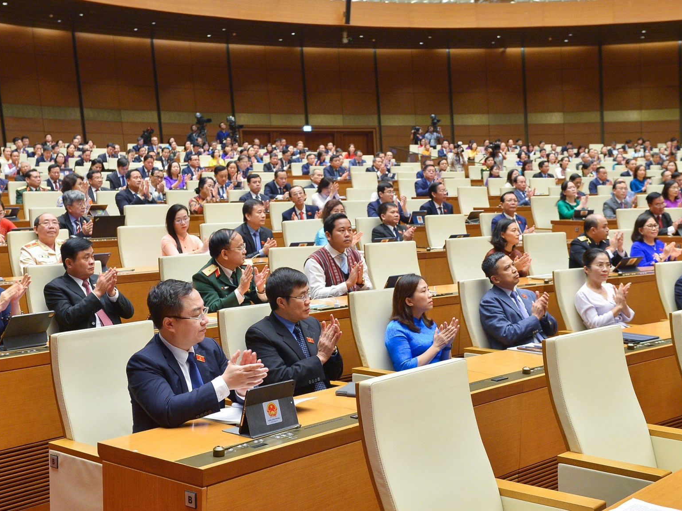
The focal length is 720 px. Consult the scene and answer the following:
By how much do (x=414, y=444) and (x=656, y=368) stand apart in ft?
5.53

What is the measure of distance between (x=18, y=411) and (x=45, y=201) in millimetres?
4043

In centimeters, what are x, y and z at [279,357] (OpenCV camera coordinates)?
(-21, 35, 245)

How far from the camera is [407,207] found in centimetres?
692

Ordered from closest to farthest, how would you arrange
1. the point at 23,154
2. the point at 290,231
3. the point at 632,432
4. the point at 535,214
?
1. the point at 632,432
2. the point at 290,231
3. the point at 535,214
4. the point at 23,154

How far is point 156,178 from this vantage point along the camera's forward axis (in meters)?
7.00

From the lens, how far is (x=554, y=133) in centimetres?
1753

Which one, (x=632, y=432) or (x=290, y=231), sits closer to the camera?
(x=632, y=432)

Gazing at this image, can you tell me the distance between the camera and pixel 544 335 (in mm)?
3437

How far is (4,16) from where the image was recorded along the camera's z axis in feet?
41.7

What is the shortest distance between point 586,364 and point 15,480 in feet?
6.43

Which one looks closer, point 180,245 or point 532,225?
point 180,245

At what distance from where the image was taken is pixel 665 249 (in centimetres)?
501

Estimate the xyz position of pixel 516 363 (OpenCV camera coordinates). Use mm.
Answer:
(645, 400, 2660)

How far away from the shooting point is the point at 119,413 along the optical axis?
7.32ft

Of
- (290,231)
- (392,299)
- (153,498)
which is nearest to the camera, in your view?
(153,498)

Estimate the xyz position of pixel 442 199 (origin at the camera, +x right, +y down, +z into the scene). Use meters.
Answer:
(0.90, -0.50, 6.40)

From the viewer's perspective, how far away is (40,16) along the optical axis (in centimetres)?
1258

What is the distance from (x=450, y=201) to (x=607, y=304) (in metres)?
4.63

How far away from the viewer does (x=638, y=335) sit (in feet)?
9.99

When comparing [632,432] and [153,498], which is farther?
[632,432]

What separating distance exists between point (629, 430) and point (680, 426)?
3.63 ft

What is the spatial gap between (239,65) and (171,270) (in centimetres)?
1323
